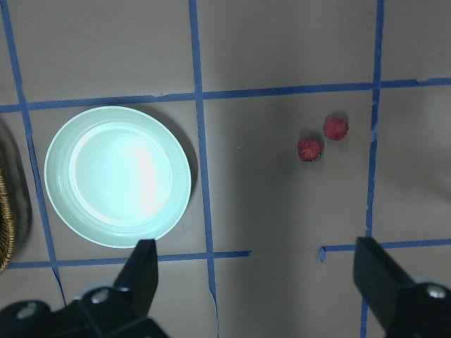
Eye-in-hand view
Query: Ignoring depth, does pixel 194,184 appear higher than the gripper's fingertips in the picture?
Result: yes
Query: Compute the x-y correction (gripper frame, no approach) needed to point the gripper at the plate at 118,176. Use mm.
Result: left 178, then down 37
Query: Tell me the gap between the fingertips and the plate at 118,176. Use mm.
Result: 352
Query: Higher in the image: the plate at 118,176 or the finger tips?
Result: the plate at 118,176
